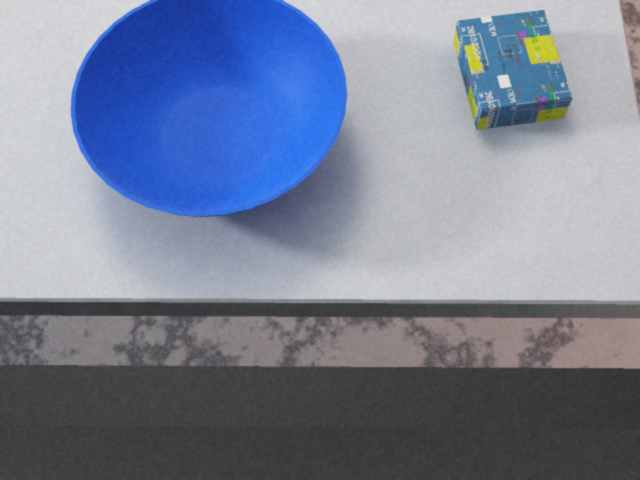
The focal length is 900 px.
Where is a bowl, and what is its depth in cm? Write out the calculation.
Position in the image: (208, 104)
Edge pixels: (71, 108), (345, 108)
Size in pixels = 345 - 71 = 274 px
Physical size: about 18.4 cm
Depth = focal length * physical size / size in pixels = 900 * 18.4 / 274 = 60.4 cm
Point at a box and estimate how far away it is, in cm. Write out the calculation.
Position in the image: (511, 69)
Edge pixels: (505, 14), (520, 123)
Size in pixels = sqrt((520 - 505)^2 + (123 - 14)^2) = 110 px
Physical size: about 8.4 cm
Depth = focal length * physical size / size in pixels = 900 * 8.4 / 110 = 68.7 cm
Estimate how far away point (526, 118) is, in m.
0.647
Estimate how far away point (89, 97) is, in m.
0.619
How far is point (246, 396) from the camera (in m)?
0.288
